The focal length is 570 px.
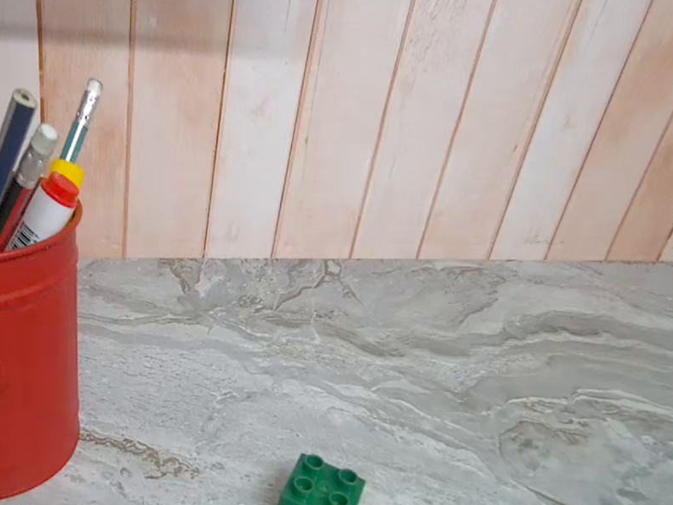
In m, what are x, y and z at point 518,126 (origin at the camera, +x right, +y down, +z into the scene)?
(0.138, -0.091, 0.566)

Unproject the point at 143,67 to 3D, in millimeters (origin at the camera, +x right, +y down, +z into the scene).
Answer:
(-136, -122, 405)

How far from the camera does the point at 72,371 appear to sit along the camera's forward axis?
9.17 inches

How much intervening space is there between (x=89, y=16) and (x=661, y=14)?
17.60 inches

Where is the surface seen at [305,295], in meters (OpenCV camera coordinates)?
(-0.026, 0.032, 0.455)

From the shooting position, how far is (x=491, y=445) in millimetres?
349

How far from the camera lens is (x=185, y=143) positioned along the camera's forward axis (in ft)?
1.432

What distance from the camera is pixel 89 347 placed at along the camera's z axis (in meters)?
0.327

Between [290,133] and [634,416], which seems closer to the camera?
[634,416]

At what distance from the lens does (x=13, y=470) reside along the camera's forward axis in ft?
0.690

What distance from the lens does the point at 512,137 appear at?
1.862 ft

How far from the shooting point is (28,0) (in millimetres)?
358

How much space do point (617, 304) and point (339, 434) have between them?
1.063 feet

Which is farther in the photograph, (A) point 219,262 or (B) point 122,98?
(A) point 219,262

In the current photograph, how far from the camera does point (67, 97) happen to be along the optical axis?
0.386 m

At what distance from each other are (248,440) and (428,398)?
12.6 cm

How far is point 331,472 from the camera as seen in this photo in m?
0.266

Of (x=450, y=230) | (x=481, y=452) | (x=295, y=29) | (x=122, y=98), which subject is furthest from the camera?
(x=450, y=230)

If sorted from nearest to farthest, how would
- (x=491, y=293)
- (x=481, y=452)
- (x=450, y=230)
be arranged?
(x=481, y=452) → (x=491, y=293) → (x=450, y=230)

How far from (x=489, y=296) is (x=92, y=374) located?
0.333m

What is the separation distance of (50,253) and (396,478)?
0.674ft

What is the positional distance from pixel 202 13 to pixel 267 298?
19.1 cm

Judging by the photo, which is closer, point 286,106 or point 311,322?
point 311,322
